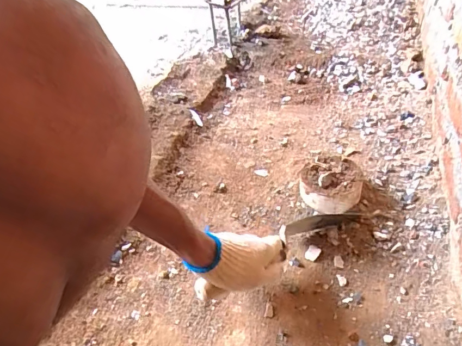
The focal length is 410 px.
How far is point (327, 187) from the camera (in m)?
0.76
